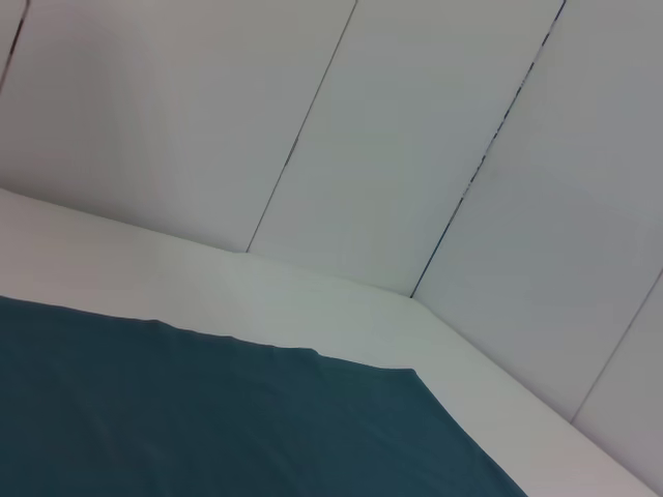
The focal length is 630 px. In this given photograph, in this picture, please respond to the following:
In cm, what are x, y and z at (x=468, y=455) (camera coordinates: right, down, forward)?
(15.1, 21.2, 66.5)

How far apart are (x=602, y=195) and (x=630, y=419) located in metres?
0.336

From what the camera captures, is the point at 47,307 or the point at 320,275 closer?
the point at 47,307

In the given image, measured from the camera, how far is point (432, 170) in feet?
3.681

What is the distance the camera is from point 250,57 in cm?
87.7

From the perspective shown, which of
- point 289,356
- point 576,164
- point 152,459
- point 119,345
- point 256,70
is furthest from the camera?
point 576,164

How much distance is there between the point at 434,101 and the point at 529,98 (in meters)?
0.187

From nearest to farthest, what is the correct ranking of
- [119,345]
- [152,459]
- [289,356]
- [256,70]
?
[152,459], [119,345], [289,356], [256,70]

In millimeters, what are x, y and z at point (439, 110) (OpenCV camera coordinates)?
(195, -243, 1073)

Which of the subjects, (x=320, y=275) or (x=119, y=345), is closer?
(x=119, y=345)

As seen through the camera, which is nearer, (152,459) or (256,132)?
(152,459)

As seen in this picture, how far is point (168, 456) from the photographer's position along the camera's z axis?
1.448 feet

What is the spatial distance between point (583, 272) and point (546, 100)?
313 mm

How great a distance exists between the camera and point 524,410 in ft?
2.960

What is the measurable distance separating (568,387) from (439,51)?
1.848ft

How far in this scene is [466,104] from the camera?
1.094 m

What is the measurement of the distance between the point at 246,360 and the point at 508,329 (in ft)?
1.887

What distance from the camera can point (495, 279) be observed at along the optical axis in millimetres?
1102

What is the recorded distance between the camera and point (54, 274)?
2.068ft

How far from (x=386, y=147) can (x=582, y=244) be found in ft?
1.134

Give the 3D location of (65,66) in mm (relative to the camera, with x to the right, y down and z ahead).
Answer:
(-315, -228, 777)

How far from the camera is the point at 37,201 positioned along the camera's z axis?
0.803 meters

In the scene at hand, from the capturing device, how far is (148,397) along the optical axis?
1.634 ft
